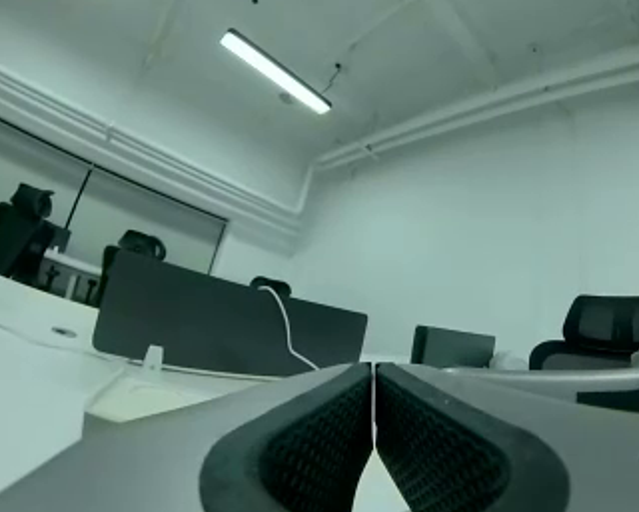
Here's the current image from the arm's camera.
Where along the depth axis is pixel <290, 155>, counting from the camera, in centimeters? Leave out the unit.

402.8

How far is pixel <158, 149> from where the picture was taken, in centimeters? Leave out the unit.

291.0

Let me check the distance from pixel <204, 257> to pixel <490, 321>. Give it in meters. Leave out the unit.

3.285

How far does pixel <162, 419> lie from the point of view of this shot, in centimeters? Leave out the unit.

7.5

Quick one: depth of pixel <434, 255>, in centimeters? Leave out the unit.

255.1

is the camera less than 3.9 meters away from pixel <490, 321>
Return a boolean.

true

